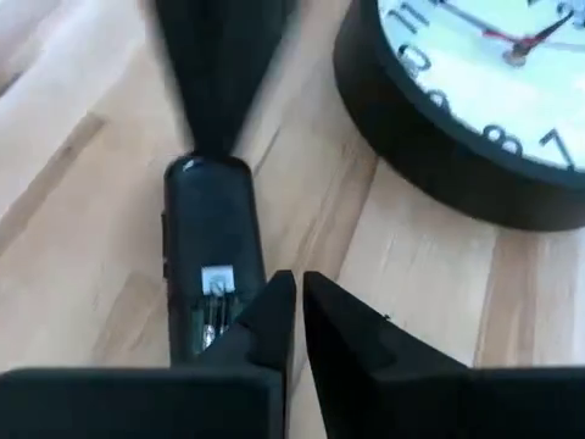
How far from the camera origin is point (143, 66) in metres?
0.224

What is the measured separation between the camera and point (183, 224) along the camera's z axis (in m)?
0.120

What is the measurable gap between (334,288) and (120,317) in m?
0.112

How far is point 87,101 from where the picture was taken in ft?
0.672

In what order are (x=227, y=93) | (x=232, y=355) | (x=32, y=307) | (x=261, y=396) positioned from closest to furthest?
1. (x=261, y=396)
2. (x=232, y=355)
3. (x=227, y=93)
4. (x=32, y=307)

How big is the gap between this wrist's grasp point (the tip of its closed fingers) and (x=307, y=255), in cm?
7.9

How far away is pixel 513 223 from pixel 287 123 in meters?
0.130

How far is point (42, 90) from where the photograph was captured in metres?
0.202

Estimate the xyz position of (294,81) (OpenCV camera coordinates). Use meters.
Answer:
(0.001, -0.083, 0.239)

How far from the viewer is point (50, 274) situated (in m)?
0.165

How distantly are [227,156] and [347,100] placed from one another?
5.00 inches

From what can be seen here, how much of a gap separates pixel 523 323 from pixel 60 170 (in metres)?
0.235

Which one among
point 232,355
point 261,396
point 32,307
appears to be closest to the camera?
point 261,396

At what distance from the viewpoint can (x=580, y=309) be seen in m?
0.199

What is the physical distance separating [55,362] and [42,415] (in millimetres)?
143

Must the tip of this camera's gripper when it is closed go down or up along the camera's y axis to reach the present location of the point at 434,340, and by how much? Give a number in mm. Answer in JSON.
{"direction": "down", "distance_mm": 34}

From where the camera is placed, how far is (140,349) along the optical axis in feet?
0.518

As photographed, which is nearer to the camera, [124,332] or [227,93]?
[227,93]

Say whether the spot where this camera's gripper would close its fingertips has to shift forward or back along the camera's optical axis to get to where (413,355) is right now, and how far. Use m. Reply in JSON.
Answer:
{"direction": "back", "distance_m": 0.046}

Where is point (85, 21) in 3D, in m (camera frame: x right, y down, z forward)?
(-0.126, -0.121, 0.232)

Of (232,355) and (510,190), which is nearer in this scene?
(232,355)

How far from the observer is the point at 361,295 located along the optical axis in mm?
184

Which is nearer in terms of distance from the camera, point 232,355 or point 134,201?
point 232,355

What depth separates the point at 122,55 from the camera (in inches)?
8.81

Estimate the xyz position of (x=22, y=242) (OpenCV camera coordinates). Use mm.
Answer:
(-122, 10, 169)

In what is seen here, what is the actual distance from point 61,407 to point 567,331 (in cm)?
22.2

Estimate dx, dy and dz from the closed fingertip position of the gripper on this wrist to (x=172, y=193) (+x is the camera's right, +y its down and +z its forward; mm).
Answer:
(-40, -29, 12)
